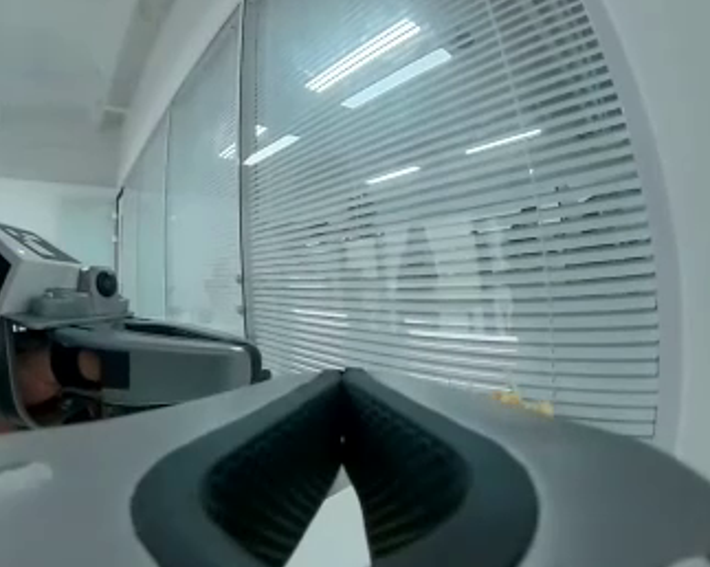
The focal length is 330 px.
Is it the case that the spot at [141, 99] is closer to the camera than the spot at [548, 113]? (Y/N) N
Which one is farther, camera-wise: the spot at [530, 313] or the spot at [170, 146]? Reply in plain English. From the camera's viewpoint, the farther of the spot at [530, 313] and the spot at [170, 146] is the spot at [170, 146].
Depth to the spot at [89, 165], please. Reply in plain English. Seen from the camera, the spot at [89, 165] lies at a depth of 376 cm.
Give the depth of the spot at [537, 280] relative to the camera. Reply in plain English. The spot at [537, 280] appears at a camera distance of 51 cm.
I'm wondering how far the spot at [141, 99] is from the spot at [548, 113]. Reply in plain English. A string stretched from the spot at [548, 113] to the spot at [141, 99] would measure 372 cm.
